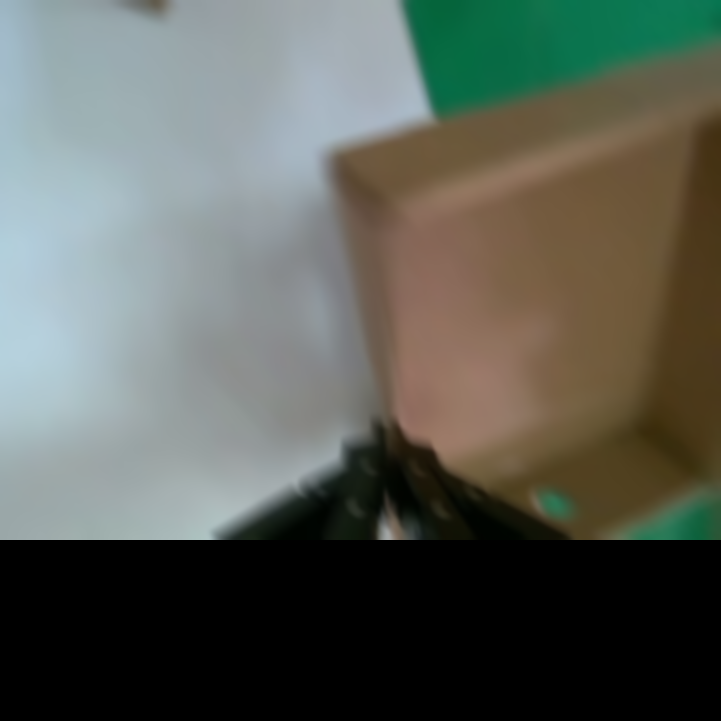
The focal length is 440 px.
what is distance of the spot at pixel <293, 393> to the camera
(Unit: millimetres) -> 265 mm
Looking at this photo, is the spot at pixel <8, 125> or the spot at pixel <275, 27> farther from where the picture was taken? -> the spot at pixel <275, 27>
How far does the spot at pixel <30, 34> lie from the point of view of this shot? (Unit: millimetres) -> 248 mm
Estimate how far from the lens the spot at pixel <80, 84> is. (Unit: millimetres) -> 251 mm
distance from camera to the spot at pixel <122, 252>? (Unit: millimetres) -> 247 mm
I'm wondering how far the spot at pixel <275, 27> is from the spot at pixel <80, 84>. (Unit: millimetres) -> 123 mm
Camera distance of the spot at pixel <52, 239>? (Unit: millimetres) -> 239 mm
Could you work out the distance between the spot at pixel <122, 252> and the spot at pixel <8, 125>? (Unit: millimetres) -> 92 mm
